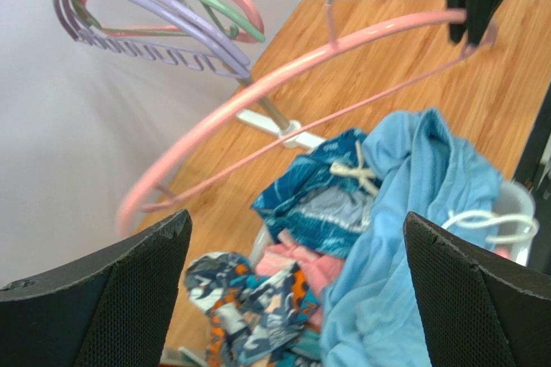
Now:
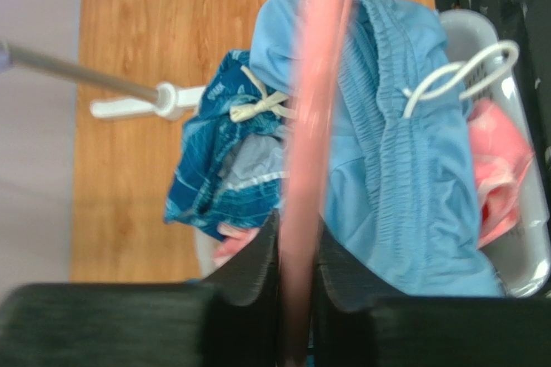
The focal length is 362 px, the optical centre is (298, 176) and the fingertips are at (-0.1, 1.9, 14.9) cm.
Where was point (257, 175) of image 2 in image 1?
[325, 213]
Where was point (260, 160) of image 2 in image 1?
[333, 206]
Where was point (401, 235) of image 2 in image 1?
[396, 302]
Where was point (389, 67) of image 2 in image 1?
[446, 193]
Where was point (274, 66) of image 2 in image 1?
[377, 153]
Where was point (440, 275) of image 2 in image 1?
[407, 337]
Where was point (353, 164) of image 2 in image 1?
[391, 241]
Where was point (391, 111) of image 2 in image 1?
[433, 220]
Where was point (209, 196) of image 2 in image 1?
[286, 208]
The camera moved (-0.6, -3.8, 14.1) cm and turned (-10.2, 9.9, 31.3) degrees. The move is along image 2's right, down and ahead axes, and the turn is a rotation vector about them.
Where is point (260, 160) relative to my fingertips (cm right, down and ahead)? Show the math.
Match in image 1: (333, 206)
Lens distortion: small
With the camera's turn undone = (333, 206) rotated by (10.2, -9.9, -31.3) degrees = (266, 139)
Shift in y = 139 − 160 = -21 px
Pixels from centre = 139 − 176 = -37 px
Depth = (focal length × move down − pixels from centre × move ahead) / shift = (362 × (-3.8) − (-37) × 14.1) / (-21) = (-1375.6 − (-521.7)) / (-21) = -853.9 / (-21) = 40.7 cm
Right of the camera = (x − centre x) × depth / focal length = (260 − 298) × 40.7 / 362 = -4.3 cm
Down from the camera = (y − centre y) × depth / focal length = (160 − 176) × 40.7 / 362 = -1.8 cm
From the fingertips = (right, down, depth) − fingertips = (-4.3, -1.8, 40.7) − (-0.1, 1.9, 14.9) = (-4.2, -3.7, 25.8) cm
Between the fingers? no
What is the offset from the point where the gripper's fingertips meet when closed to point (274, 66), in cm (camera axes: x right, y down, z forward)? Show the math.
Match in image 1: (377, 153)
Lens distortion: small
With the camera's turn undone = (377, 153) rotated by (10.2, -9.9, -31.3) degrees = (277, 69)
Shift in x = 277 − 274 = 3 px, too small to triangulate
Estimated depth ≈ 34.6 cm
Right of the camera = (x − centre x) × depth / focal length = (274 − 298) × 34.6 / 362 = -2.3 cm
Down from the camera = (y − centre y) × depth / focal length = (66 − 176) × 34.6 / 362 = -10.5 cm
From the fingertips = (right, down, depth) − fingertips = (-2.3, -10.5, 34.6) − (-0.1, 1.9, 14.9) = (-2.2, -12.4, 19.7) cm
Between the fingers? no
